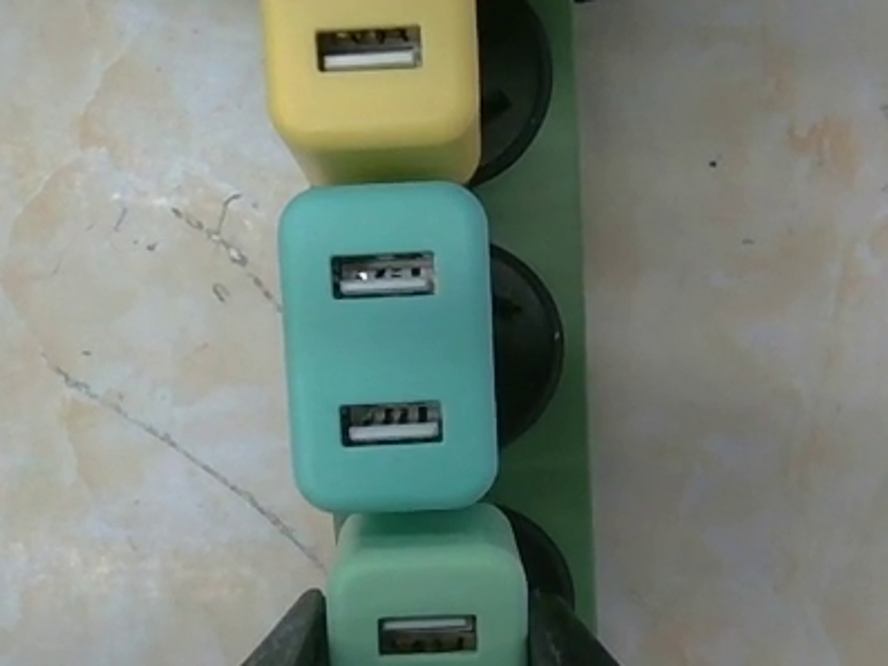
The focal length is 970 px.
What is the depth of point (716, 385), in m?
0.20
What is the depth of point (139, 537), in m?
0.20
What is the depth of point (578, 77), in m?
0.19
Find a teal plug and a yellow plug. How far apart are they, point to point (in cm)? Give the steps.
Teal plug: at (379, 240), depth ~ 11.5 cm
Yellow plug: at (372, 48), depth ~ 11.3 cm
Offset in the image plane ~ 2.2 cm
Depth offset = 11.5 - 11.3 = 0.2 cm
Distance = sqrt(offset in the image plane**2 + depth offset**2) = sqrt(2.2**2 + 0.2**2) = 2.2 cm
